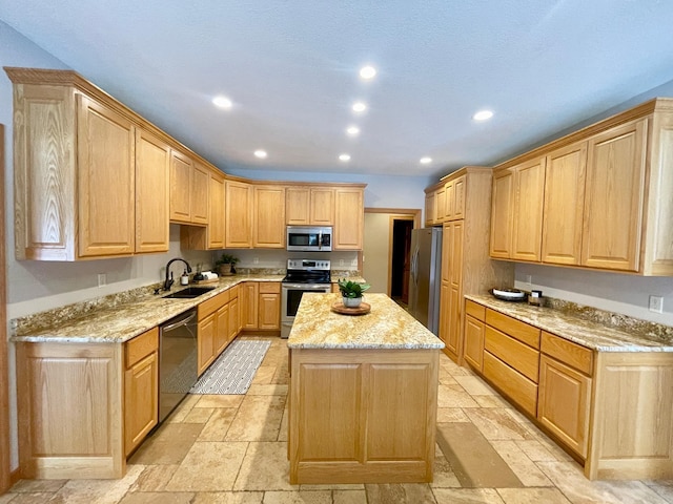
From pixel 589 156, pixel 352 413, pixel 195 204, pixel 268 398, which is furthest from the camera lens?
pixel 195 204

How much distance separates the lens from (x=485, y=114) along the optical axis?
2.51m

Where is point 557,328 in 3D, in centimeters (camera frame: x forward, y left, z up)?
(214, -171, -59)

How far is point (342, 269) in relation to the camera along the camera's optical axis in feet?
16.2

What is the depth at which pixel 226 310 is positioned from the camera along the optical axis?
12.0ft

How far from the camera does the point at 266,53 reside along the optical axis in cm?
173

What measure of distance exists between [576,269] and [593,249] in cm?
32

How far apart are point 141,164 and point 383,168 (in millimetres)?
3253

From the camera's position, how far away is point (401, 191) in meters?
4.92

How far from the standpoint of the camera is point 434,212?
4410mm

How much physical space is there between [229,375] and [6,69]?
2962 mm

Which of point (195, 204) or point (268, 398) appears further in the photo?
point (195, 204)

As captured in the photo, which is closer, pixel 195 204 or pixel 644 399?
pixel 644 399

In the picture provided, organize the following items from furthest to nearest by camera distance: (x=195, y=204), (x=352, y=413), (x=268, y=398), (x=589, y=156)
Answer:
(x=195, y=204) → (x=268, y=398) → (x=589, y=156) → (x=352, y=413)

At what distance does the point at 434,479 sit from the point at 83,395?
2.30 meters

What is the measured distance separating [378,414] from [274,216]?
350cm

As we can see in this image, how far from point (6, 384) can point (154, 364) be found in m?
0.74

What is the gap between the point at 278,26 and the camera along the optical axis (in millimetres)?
1522

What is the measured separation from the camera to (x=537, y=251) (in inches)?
104

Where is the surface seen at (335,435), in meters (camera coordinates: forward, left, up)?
(1.71, 0.00, -1.13)

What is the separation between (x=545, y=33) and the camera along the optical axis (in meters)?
1.52

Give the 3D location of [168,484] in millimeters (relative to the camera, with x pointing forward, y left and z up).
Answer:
(1737, 1053, -1462)
